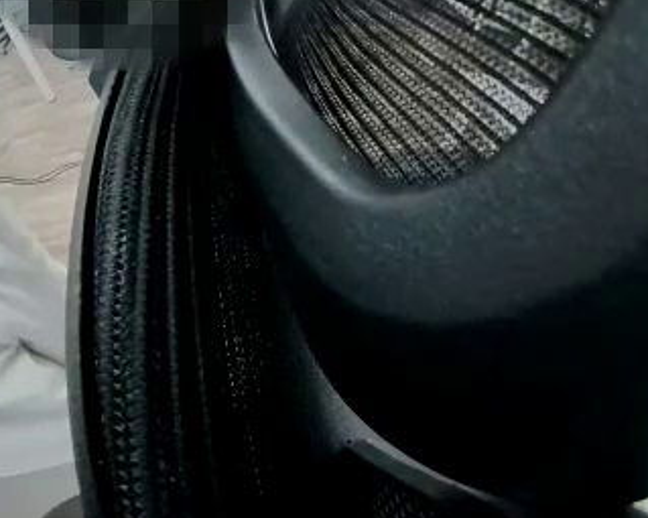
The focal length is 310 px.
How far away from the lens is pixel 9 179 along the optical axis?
1264 mm

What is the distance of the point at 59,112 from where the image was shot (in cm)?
152.2

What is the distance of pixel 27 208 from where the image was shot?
3.932 ft

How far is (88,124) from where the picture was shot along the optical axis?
4.859ft
